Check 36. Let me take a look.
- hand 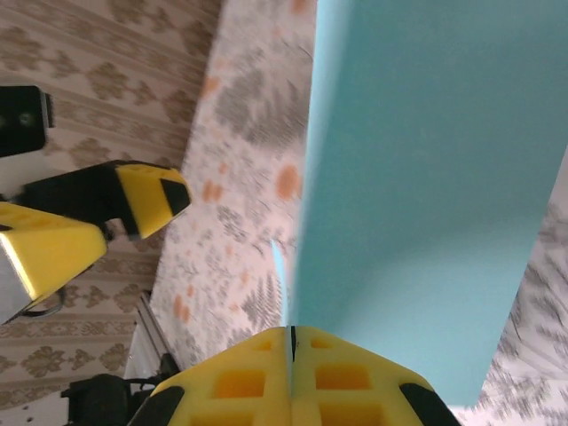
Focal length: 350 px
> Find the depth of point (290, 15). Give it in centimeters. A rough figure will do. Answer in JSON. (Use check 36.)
{"estimate_cm": 45}
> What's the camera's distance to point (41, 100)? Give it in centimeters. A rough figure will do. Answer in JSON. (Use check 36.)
{"estimate_cm": 22}
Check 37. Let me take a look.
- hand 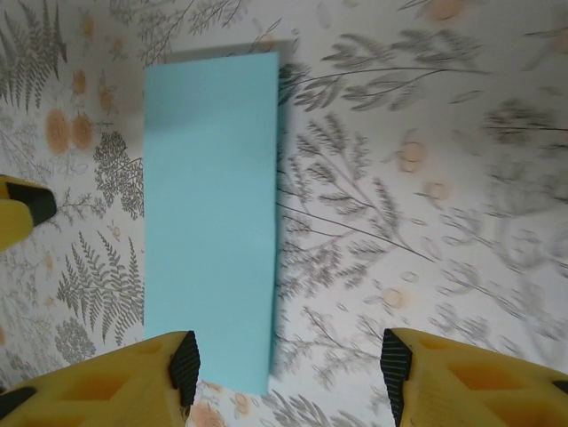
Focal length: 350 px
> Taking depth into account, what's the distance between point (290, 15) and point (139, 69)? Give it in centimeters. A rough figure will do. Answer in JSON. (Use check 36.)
{"estimate_cm": 36}
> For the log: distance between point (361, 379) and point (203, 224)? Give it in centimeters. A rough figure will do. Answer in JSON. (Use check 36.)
{"estimate_cm": 51}
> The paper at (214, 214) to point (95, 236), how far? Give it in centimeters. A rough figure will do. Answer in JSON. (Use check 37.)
{"estimate_cm": 15}
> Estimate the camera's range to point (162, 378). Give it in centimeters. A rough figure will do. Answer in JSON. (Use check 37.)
{"estimate_cm": 7}
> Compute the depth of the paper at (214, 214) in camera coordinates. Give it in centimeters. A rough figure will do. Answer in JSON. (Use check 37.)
{"estimate_cm": 20}
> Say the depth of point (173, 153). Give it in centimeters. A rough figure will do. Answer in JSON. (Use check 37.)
{"estimate_cm": 21}
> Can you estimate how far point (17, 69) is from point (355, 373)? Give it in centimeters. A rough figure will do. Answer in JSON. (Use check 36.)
{"estimate_cm": 73}
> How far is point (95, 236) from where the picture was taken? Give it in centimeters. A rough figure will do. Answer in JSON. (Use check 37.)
{"estimate_cm": 30}
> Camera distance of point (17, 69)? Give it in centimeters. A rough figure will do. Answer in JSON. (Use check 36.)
{"estimate_cm": 56}
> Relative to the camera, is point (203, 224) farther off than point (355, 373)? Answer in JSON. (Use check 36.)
{"estimate": true}
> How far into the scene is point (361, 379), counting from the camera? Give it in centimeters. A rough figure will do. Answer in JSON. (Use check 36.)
{"estimate_cm": 7}
